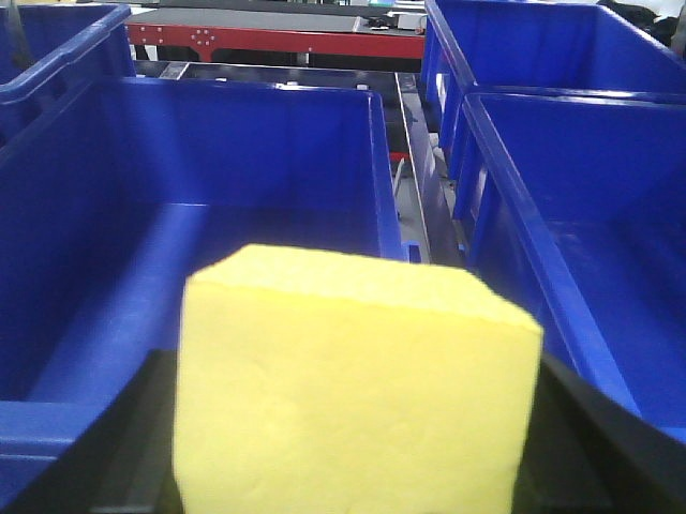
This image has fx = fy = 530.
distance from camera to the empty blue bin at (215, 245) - 64.0 centimetres
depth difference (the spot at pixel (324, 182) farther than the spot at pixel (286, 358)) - 60.9 centimetres
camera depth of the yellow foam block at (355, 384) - 7.7 centimetres
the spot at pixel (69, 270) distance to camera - 55.9 centimetres
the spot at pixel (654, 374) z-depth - 50.6 centimetres
